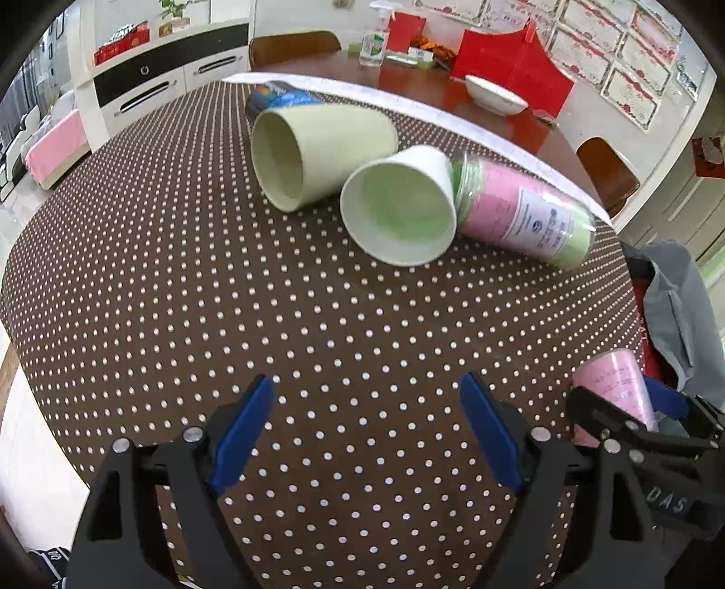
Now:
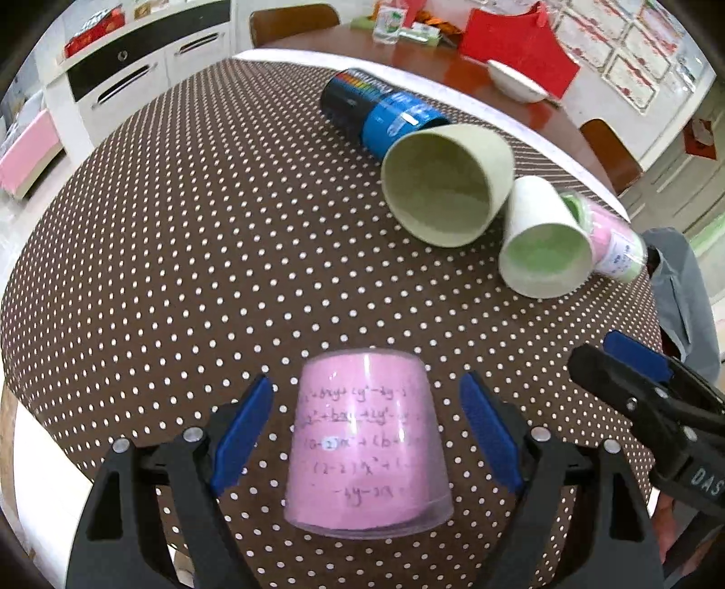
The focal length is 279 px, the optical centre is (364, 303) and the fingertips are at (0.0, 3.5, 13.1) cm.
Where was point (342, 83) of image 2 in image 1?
[256, 93]
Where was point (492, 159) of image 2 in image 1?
[336, 130]
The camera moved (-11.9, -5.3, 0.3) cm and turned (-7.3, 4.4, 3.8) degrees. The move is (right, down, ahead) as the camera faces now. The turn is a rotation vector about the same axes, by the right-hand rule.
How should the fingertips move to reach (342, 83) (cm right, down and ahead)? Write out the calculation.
Same point in image 1: (256, 93)
Lens distortion: too large to triangulate
Depth: about 18.5 cm
Right of the camera: about -1.9 cm
Down from the camera: about -19.0 cm
From the fingertips = (right, down, depth) - fingertips = (-1.9, -19.0, 18.5) - (0.0, 3.5, 13.1) = (-1.9, -22.5, 5.4) cm
Between the fingers? no
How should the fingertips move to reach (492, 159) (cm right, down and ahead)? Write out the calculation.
Same point in image 1: (336, 130)
Lens distortion: too large to triangulate
Depth: about 14.1 cm
Right of the camera: about 7.8 cm
Down from the camera: about -8.8 cm
From the fingertips = (right, down, depth) - fingertips = (7.8, -8.8, 14.1) - (0.0, 3.5, 13.1) = (7.8, -12.3, 1.0) cm
Between the fingers? no
